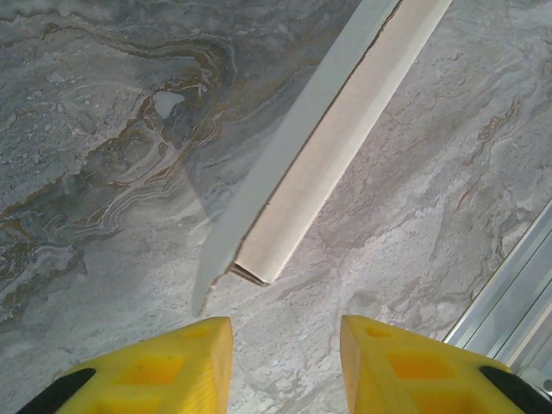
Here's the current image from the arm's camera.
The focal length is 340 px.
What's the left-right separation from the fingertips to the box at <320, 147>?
Right by 0.013m.
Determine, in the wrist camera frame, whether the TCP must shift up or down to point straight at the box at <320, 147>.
Up.
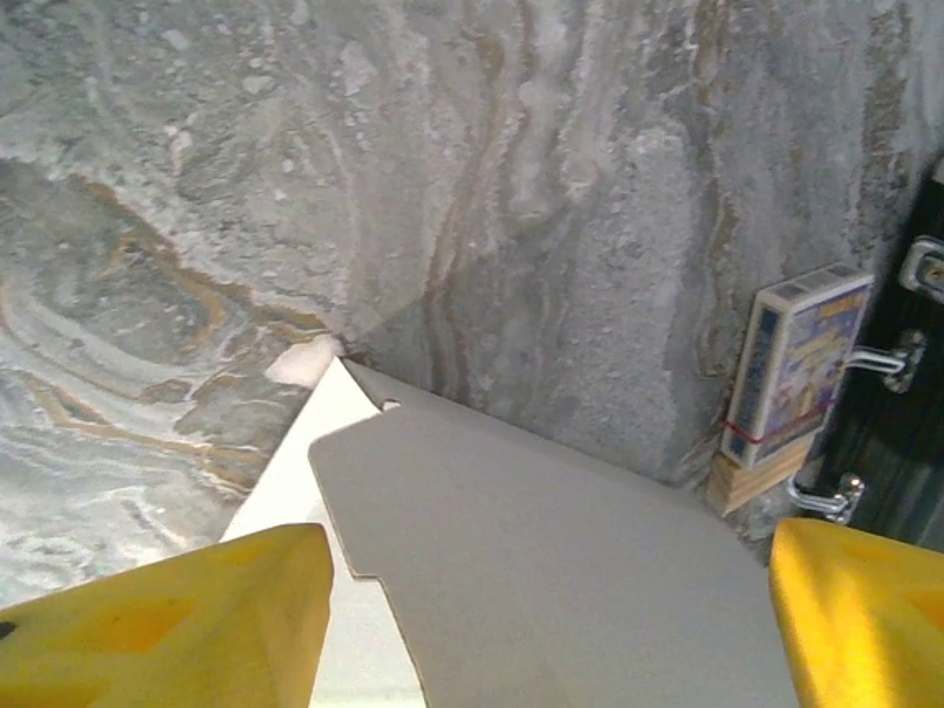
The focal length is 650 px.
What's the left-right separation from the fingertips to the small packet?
Right by 0.112m.
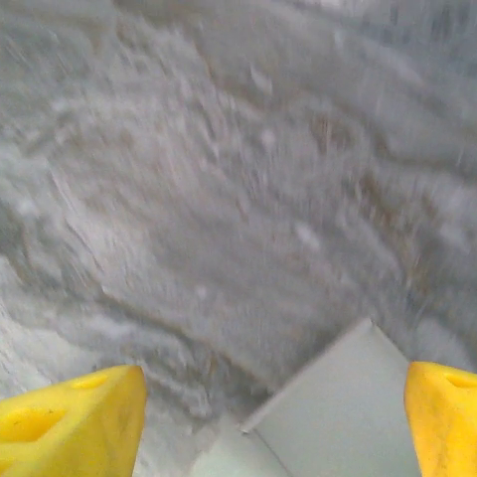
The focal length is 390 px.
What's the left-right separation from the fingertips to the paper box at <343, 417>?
Right by 0.063m.
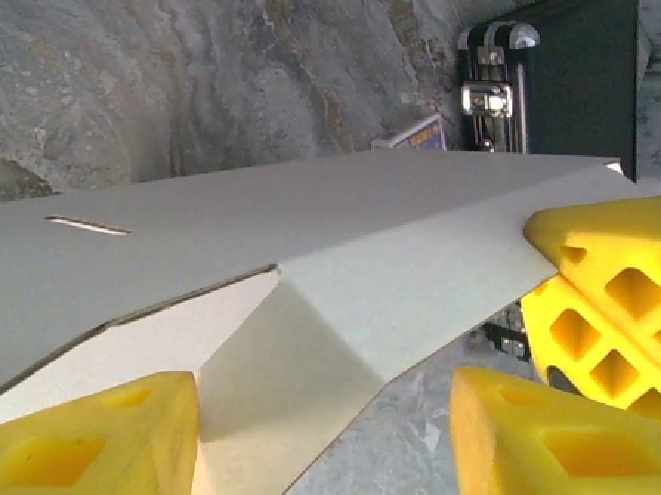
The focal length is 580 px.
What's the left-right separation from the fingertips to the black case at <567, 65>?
Right by 0.190m.
